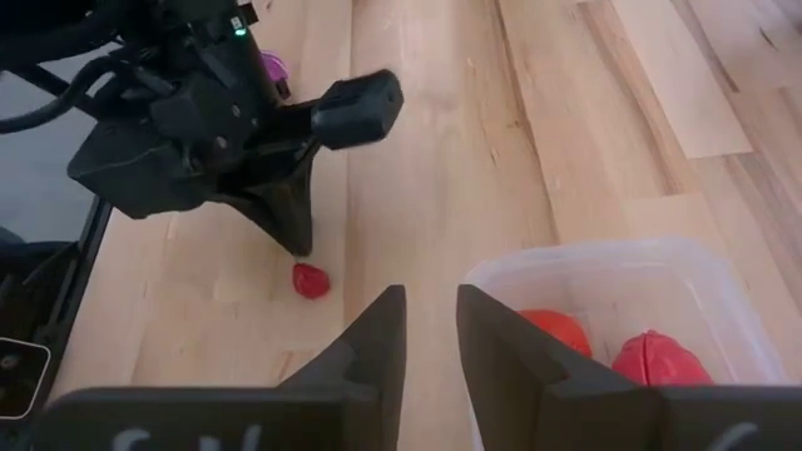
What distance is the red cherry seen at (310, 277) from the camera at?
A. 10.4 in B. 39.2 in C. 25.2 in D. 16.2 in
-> A. 10.4 in
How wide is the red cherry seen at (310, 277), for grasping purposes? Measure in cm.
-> 2.3 cm
